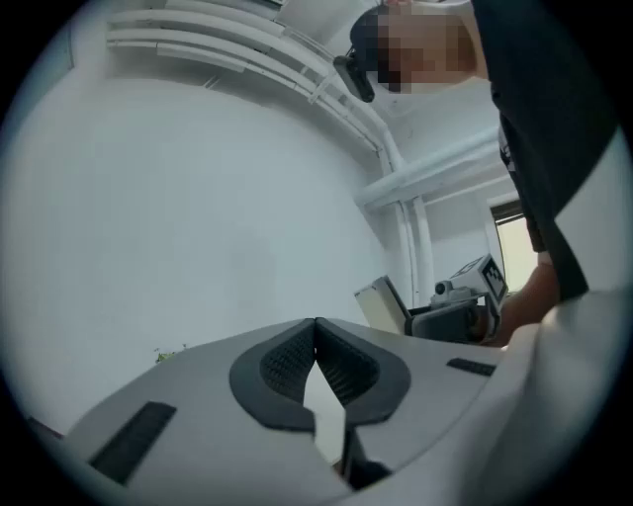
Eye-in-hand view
The picture puts the point at (275, 199) at a depth of 0.881 m.
From where the picture was taken, the point at (324, 260) is about 1.045 m away.
Looking through the camera, the point at (293, 147) is about 1.056 m away.
The distance from the camera to the point at (257, 214) is 0.790 m.
In camera coordinates, the point at (402, 184) has a depth of 1.121 m.
